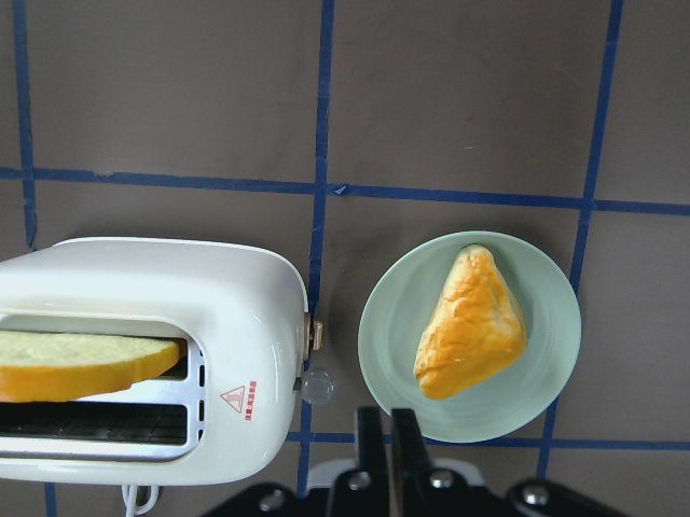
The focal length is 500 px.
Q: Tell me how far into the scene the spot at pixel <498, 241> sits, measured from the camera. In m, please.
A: 0.426 m
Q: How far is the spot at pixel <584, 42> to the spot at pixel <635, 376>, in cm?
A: 31.3 cm
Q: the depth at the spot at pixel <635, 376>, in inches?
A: 18.9 in
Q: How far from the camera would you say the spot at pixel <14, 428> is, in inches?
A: 12.0 in
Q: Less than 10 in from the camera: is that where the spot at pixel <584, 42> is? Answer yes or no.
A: no
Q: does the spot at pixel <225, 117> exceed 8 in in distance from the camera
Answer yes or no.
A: yes
